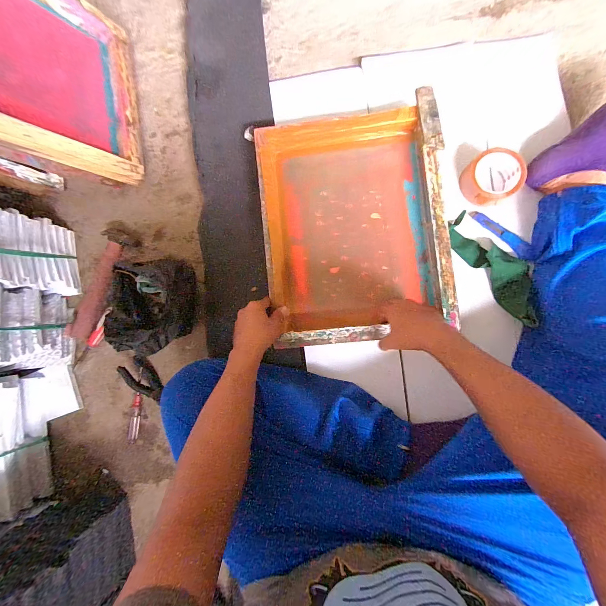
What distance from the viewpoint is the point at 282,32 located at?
63.4 centimetres

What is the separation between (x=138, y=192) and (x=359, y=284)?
22.61 inches

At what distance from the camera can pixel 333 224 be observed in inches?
24.01

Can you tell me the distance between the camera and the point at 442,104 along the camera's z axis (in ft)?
1.94

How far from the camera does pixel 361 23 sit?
62.2cm

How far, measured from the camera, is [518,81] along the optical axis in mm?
576

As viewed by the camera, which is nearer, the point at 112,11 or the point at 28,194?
the point at 28,194

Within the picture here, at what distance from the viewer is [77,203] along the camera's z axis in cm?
68.8

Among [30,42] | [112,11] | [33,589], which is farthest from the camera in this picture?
[112,11]

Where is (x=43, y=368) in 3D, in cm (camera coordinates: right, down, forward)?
(-59.9, 15.1, 63.9)

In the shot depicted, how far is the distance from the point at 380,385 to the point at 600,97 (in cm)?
72.7

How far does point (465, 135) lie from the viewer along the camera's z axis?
23.04 inches

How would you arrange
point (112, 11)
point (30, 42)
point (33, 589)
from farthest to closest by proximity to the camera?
point (112, 11), point (30, 42), point (33, 589)

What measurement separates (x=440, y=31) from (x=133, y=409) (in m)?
1.09

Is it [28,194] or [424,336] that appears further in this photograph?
[28,194]

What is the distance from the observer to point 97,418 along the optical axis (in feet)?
2.13

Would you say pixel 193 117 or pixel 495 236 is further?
pixel 193 117

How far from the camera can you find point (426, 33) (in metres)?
0.63

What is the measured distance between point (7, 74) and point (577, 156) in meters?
1.07

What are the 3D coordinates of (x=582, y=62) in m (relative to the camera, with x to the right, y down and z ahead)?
(0.570, -0.491, 0.563)

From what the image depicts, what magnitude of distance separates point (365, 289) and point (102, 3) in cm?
93.3

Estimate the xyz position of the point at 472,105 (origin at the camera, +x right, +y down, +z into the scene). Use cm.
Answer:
(35.7, -41.6, 58.4)

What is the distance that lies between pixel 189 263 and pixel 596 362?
0.76 metres
